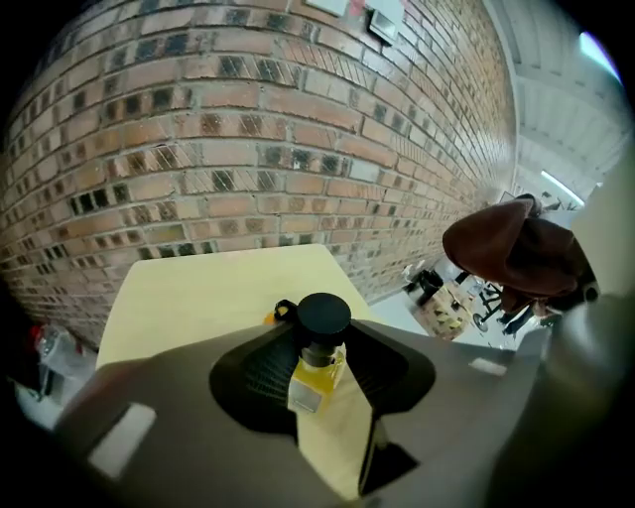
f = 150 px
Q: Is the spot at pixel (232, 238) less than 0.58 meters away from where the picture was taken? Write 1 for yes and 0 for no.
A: 1
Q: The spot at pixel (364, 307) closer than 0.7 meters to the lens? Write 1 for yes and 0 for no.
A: 1
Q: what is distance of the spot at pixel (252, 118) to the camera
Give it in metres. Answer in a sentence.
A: The photo places the spot at pixel (252, 118) at a depth of 0.230 meters.
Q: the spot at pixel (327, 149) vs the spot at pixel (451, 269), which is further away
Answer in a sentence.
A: Out of the spot at pixel (327, 149) and the spot at pixel (451, 269), the one further from the camera is the spot at pixel (451, 269).
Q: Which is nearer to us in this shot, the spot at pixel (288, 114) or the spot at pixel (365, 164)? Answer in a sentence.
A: In the comparison between the spot at pixel (288, 114) and the spot at pixel (365, 164), the closer to the camera is the spot at pixel (288, 114).
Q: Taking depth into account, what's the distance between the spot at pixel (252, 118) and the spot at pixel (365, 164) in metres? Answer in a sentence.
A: The distance of the spot at pixel (252, 118) from the spot at pixel (365, 164) is about 0.324 meters.
